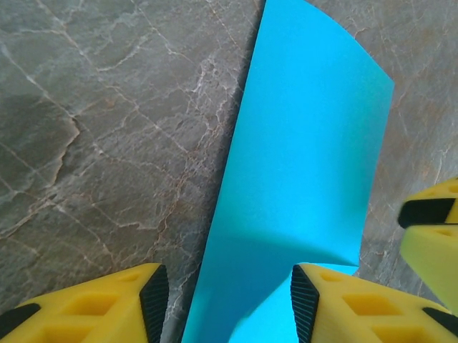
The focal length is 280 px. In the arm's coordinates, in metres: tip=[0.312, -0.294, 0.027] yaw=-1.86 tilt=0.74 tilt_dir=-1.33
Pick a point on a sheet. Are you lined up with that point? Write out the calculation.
Sheet: at (308, 164)
Where the gripper would land if lowered straight down: (210, 265)
Gap right in the image ~ 0.049 m
Gap up in the image ~ 0.034 m
Image right, in the arm's axes = (cos(yaw), sin(yaw)) = (cos(-1.86), sin(-1.86)) = (-0.285, -0.958)
Image up, in the arm's axes = (-sin(yaw), cos(yaw)) = (0.958, -0.285)
Move = gap right * image right + gap up * image up = 0.049 * (-0.285, -0.958) + 0.034 * (0.958, -0.285) = (0.019, -0.057) m
Goal = tip + move = (0.312, -0.294) + (0.019, -0.057) = (0.331, -0.351) m
Length of the move = sqrt(0.019**2 + (-0.057)**2) = 0.060 m
Lined up (within 0.02 m)? 0.060 >= 0.02, so no
